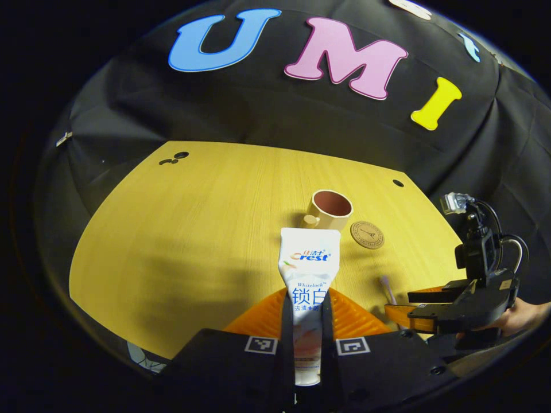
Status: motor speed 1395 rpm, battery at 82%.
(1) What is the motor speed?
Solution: The motor speed is 1395 rpm.
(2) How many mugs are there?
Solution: One mug
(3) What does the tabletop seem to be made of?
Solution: Light wood
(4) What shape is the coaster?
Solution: Round
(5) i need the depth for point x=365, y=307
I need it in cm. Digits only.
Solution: 24.3
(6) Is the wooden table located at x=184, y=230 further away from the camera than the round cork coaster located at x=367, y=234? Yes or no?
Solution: no
